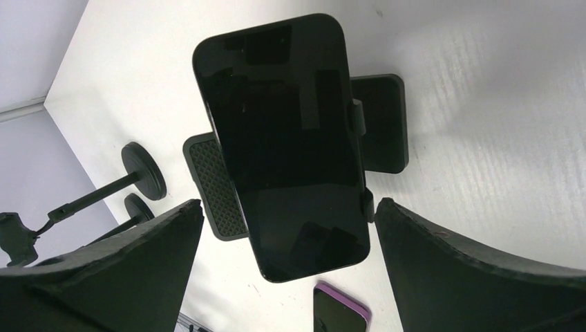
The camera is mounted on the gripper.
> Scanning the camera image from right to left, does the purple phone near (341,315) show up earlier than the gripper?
yes
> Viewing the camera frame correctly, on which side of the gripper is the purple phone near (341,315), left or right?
right
